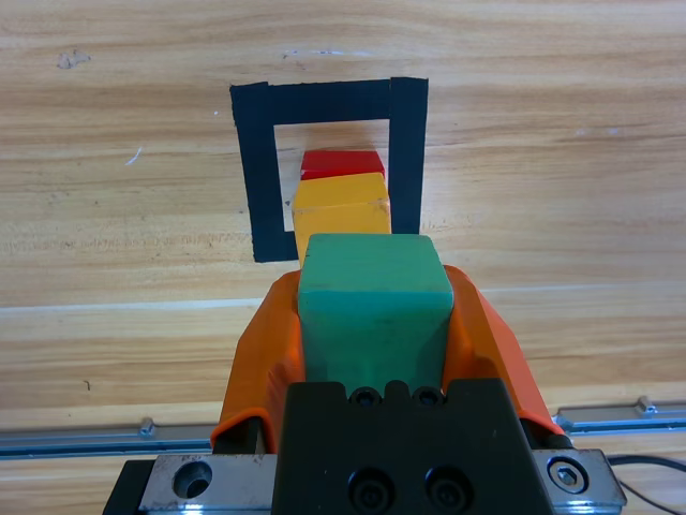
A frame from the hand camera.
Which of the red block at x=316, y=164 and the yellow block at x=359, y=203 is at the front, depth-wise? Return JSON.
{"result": "yellow block"}
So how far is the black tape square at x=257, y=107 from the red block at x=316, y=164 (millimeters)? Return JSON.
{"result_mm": 48}
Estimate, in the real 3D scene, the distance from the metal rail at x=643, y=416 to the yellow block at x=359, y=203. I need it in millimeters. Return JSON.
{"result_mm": 312}
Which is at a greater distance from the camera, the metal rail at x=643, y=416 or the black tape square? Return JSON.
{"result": "metal rail"}
